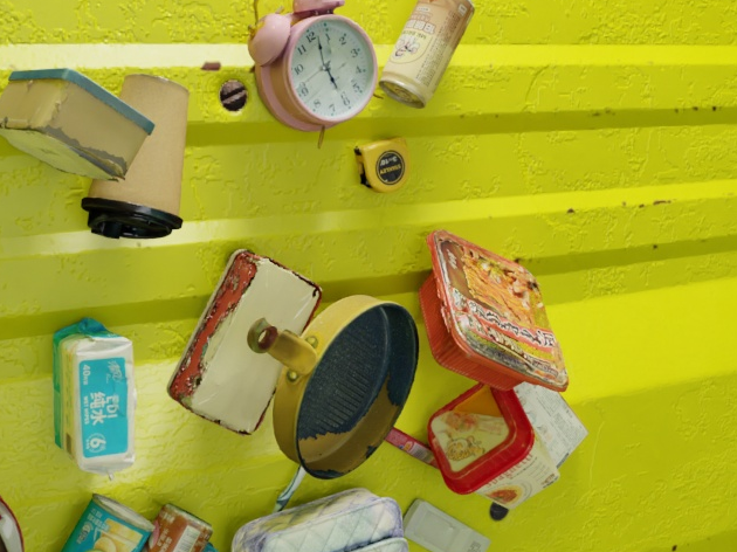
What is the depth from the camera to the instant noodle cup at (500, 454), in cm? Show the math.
Edges: (456, 397), (517, 506)
Actual size across the line of sight ≈ 14.1 cm
Size in pixels = sqrt((517 - 456)^2 + (506 - 397)^2) = 125 px
Focal length ≈ 1070 px
Depth = focal length * actual size / size in pixels = 1070 * 14.1 / 125 = 120.7 cm
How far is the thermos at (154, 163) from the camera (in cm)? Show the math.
Edges: (140, 74), (130, 238)
Actual size across the line of sight ≈ 14.9 cm
Size in pixels = sqrt((140 - 130)^2 + (238 - 74)^2) = 164 px
Depth = focal length * actual size / size in pixels = 1070 * 14.9 / 164 = 97.2 cm
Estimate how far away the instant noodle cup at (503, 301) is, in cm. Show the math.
Edges: (428, 235), (564, 391)
Actual size across the line of sight ≈ 22.5 cm
Size in pixels = sqrt((564 - 428)^2 + (391 - 235)^2) = 207 px
Depth = focal length * actual size / size in pixels = 1070 * 22.5 / 207 = 116.3 cm
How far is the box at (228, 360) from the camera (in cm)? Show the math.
Edges: (283, 265), (207, 420)
Actual size across the line of sight ≈ 16.9 cm
Size in pixels = sqrt((283 - 207)^2 + (420 - 265)^2) = 173 px
Depth = focal length * actual size / size in pixels = 1070 * 16.9 / 173 = 104.5 cm
